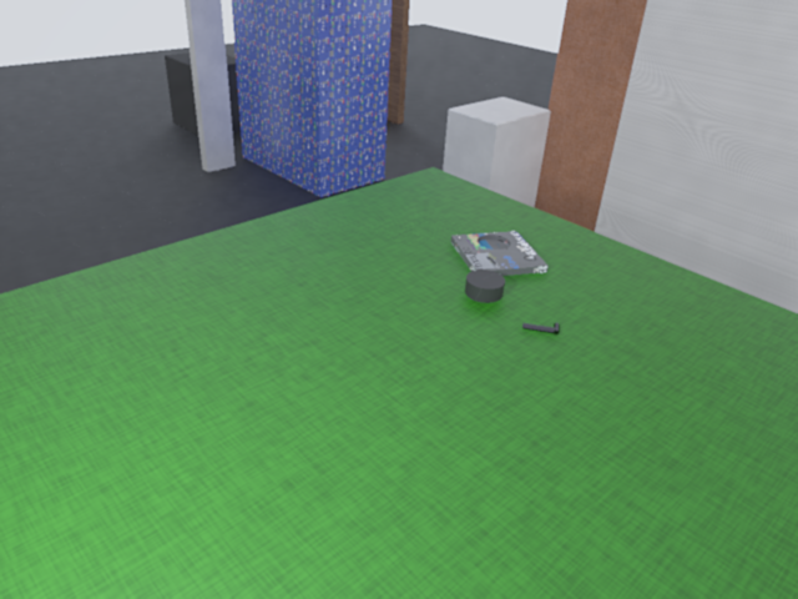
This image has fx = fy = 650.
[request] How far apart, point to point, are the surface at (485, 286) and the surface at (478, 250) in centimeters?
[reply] 11 centimeters
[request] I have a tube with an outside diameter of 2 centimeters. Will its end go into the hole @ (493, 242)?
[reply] Yes
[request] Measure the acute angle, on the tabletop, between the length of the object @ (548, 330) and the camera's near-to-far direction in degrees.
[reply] 80 degrees
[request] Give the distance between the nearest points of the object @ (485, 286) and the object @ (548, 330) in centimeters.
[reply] 5 centimeters
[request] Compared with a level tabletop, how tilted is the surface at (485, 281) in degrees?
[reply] 1 degree
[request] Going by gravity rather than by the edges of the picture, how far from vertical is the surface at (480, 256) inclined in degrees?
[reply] 89 degrees
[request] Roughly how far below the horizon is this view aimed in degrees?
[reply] 31 degrees
